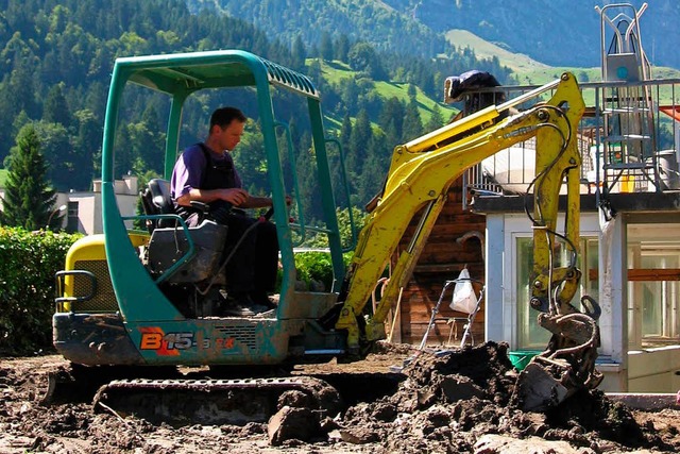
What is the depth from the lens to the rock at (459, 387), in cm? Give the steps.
Edge pixels: (442, 396), (482, 389)
Real span parallel to the image plane ≈ 30.8 cm
Apparent span = √((482 − 442)² + (396 − 389)²) = 41 px
Focal length ≈ 1280 px
Distance = focal length × real span / apparent span = 1280 × 30.8 / 41 = 961.6 cm
